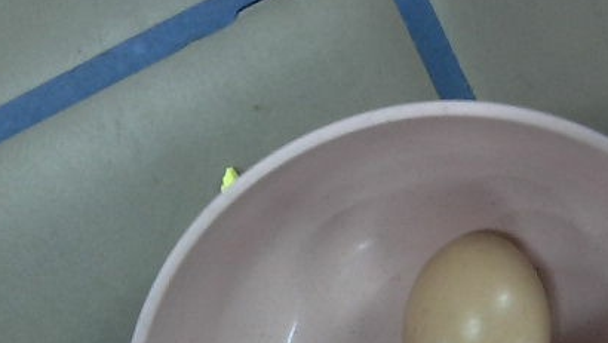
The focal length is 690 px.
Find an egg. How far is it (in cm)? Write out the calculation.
Pixel: (478, 303)
Opposite edges: (404, 333), (549, 333)
Apparent size = 549 - 404 = 145 px
Actual size ≈ 4.1 cm
Distance from the camera = focal length · actual size / apparent size = 690 · 4.1 / 145 = 19.5 cm
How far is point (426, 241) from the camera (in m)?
0.209
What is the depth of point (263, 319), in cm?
20.6
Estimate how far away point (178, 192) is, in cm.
21.6
